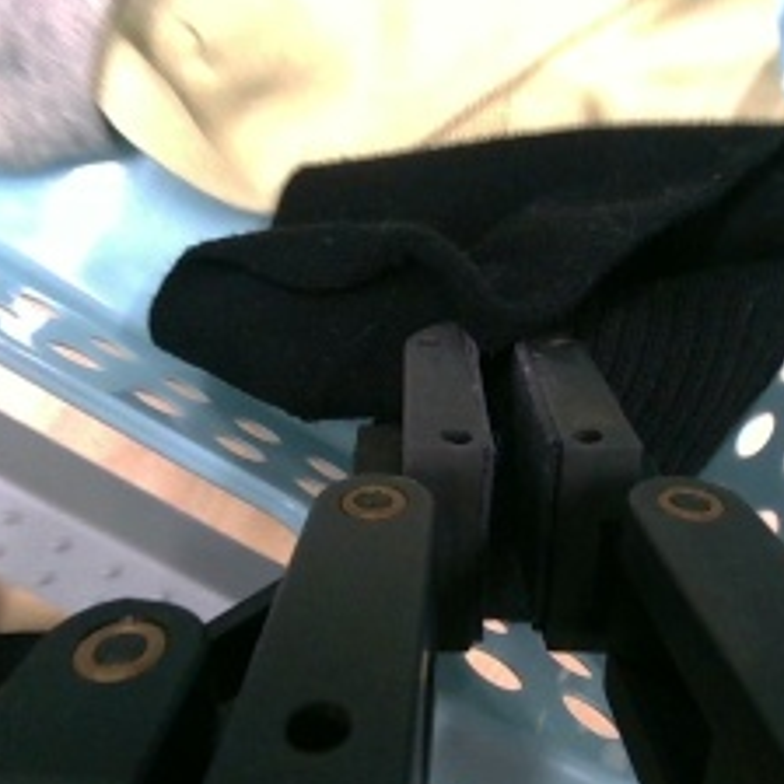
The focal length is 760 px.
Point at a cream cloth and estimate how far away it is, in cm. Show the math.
Pixel: (432, 57)
Edge pixels: (99, 91), (775, 91)
Span in the image = 775 - 99 = 676 px
True span ≈ 13.6 cm
Depth = focal length × true span / span in the image = 760 × 13.6 / 676 = 15.3 cm
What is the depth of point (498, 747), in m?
0.091
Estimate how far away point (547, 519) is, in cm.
8.5
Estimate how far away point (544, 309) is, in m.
0.117
